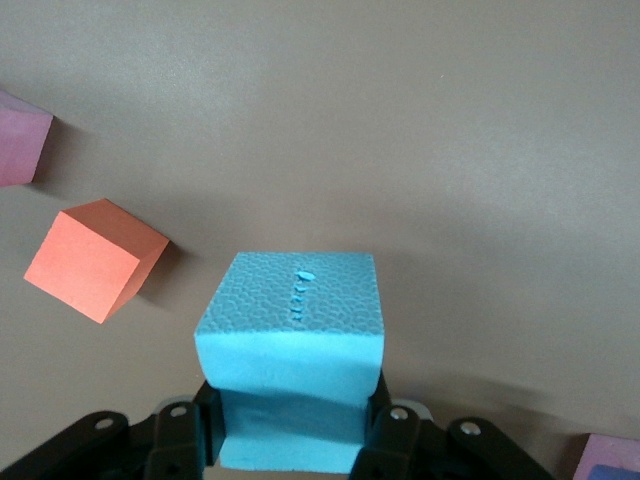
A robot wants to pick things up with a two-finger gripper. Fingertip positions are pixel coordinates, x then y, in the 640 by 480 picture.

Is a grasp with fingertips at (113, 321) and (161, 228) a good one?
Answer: Yes

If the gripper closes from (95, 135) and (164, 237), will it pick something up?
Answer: No

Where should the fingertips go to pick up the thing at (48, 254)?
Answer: [[78, 199], [141, 301]]

